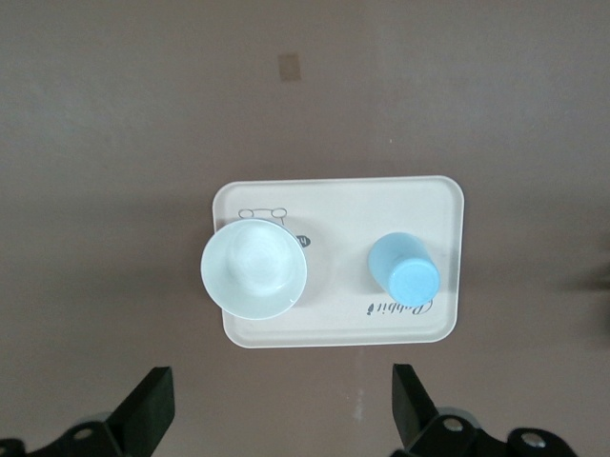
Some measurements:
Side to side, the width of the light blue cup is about 6.3cm.
